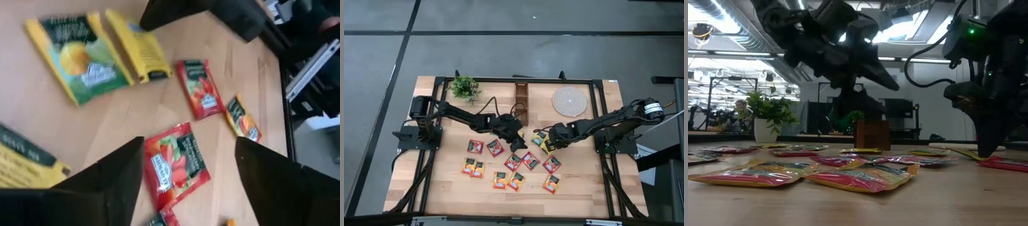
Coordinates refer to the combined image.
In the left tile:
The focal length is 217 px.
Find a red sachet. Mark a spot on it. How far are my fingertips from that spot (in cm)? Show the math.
Where the fingertips would meet: at (183, 145), depth: about 11.0 cm
Red sachet: at (173, 160), depth: about 20.5 cm
Ahead = object depth - fingertip depth = 20.5 - 11.0 = 9.5 cm
Right of the fingertips: about 0.0 cm
Down from the fingertips: about 3.1 cm
Distance = sqrt(ahead^2 + right^2 + down^2) = sqrt(9.5^2 + 0.0^2 + 3.1^2) = 10.0 cm
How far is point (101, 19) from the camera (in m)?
0.210
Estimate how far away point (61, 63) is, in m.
0.166
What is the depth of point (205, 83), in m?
0.279
